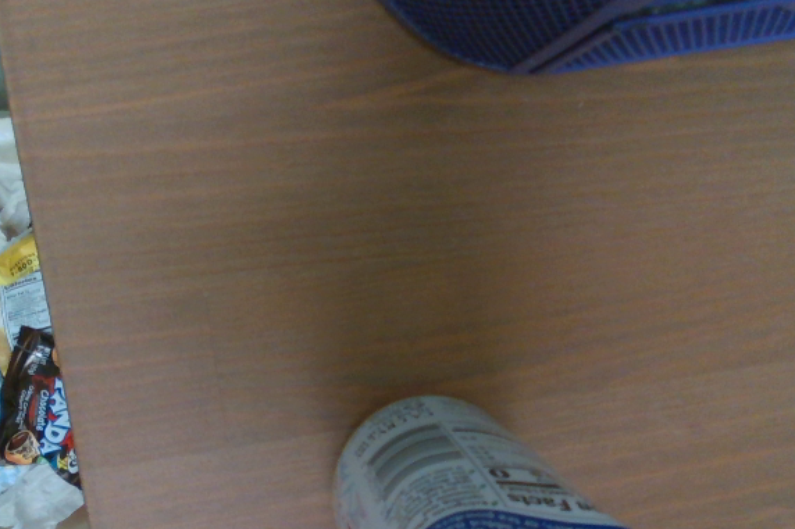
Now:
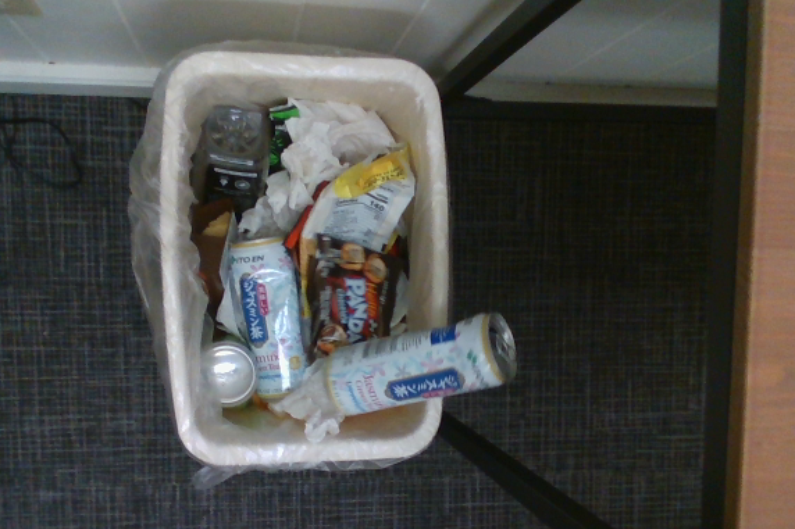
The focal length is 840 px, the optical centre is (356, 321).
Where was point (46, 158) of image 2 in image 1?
out of view
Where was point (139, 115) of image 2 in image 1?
out of view
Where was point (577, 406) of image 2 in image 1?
hidden
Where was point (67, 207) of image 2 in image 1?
out of view
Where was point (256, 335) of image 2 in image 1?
out of view
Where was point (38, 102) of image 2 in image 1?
out of view
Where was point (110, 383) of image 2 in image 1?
out of view
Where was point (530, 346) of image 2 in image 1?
hidden
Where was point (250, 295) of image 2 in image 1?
out of view
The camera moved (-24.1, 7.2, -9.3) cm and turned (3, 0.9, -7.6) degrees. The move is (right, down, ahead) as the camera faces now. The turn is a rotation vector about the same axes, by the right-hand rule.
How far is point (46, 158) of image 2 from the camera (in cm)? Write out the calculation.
In image 1: out of view, so can't triangulate
Depth ≈ 105.4 cm
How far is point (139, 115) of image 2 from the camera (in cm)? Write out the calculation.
In image 1: out of view, so can't triangulate
Depth ≈ 106.7 cm
